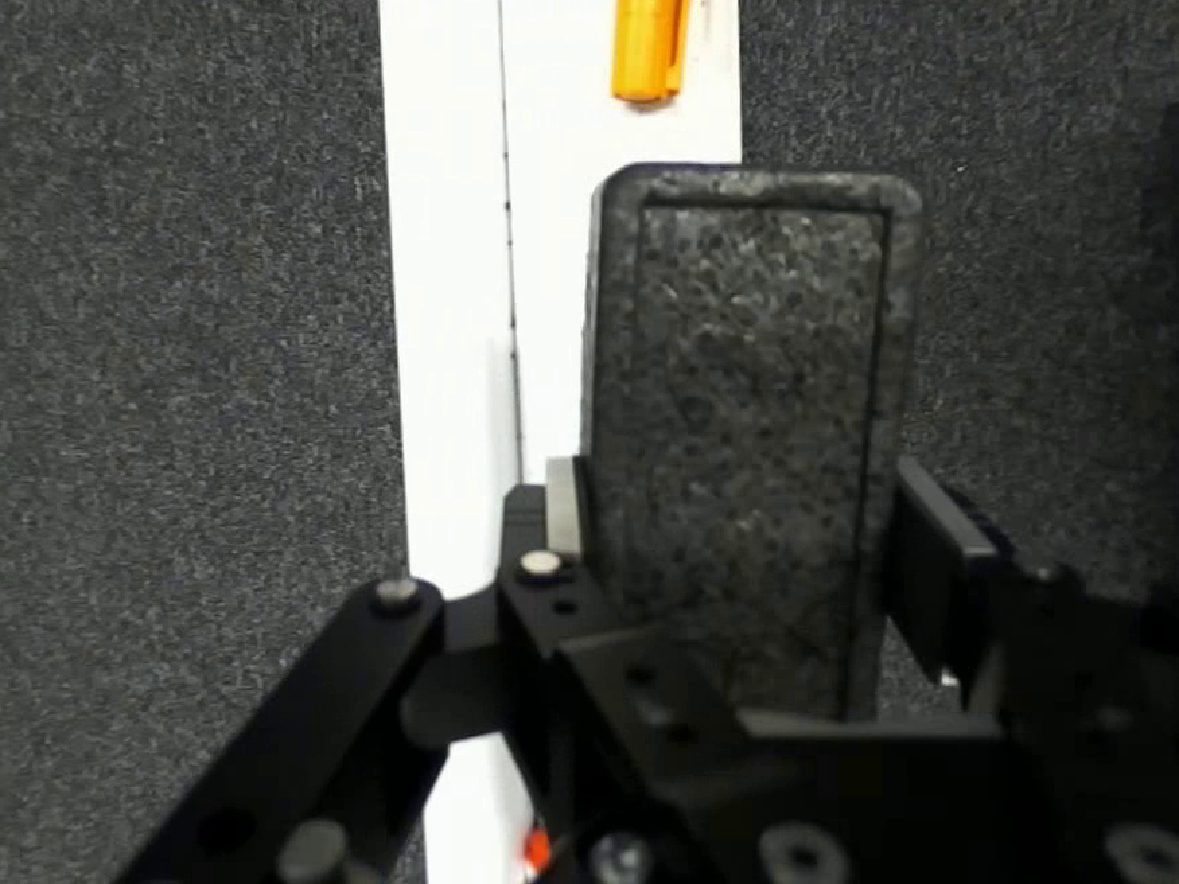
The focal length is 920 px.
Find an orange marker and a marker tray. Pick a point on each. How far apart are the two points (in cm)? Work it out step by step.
Orange marker: pixel (649, 11), depth ≈ 24.1 cm
Marker tray: pixel (451, 253), depth ≈ 26.1 cm
Difference in the image plane ≈ 8.1 cm
Depth difference = 26.1 - 24.1 = 2.0 cm
Straight-line distance = √(difference in the image plane² + depth difference²) = √(8.1² + 2.0²) = 8.3 cm
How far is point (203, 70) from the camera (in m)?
1.143
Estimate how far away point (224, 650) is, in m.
1.215
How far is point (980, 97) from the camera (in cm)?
93.7
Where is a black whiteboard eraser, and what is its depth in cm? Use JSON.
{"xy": [753, 361], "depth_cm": 15.0}
